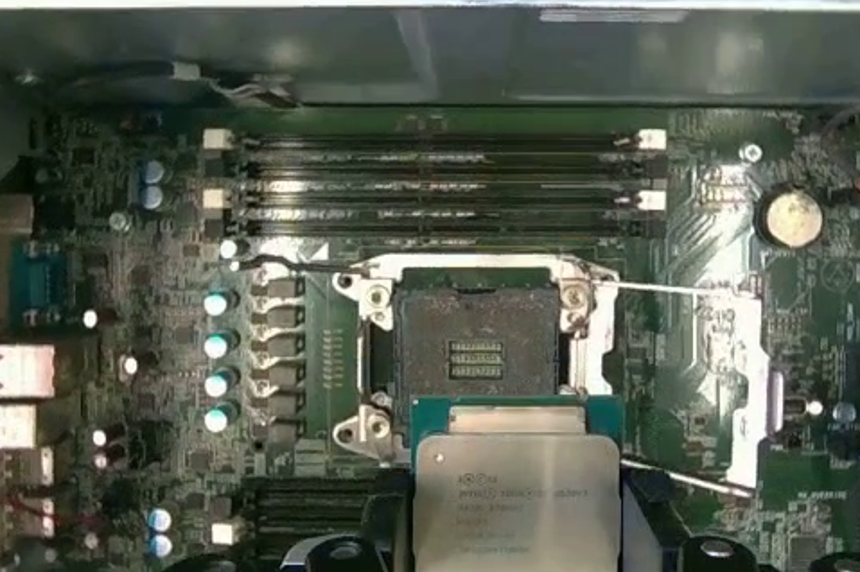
Measuring distance in pixels from the image's bottom edge, which of the coin battery @ (785, 217) or the cpu is closer? the cpu
Sorting items by how far they are from the camera, closest first, does the cpu come after the socket? no
Tapping the cpu on its left side as the camera sees it: will that move the cpu away from the coin battery @ (785, 217)? no
If a sheet slid horizontally across the camera's lens and covered the socket before the coin battery @ (785, 217), which side did it come in from, left or right? left
Which of the socket or the cpu would a ball rolled straight from the camera at constant speed hit first, if aimed at each in turn? the cpu
Compared with the cpu, does the socket have more room between it and the photo's top edge? no
